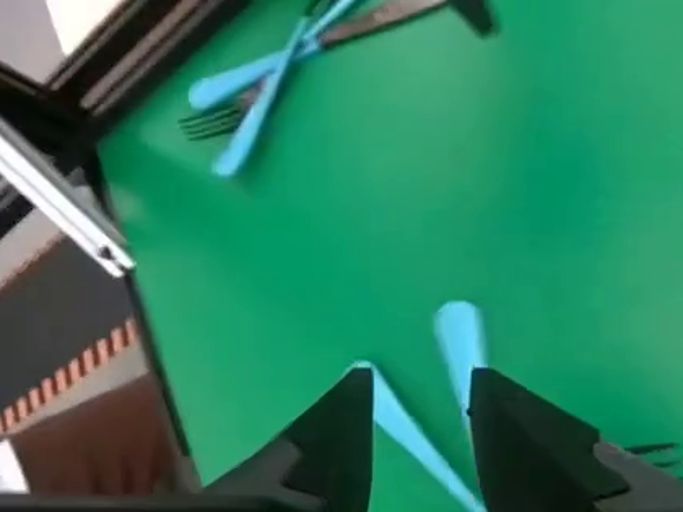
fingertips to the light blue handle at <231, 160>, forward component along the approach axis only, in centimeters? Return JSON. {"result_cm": 23.5}
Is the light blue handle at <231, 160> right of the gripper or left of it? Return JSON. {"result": "left"}
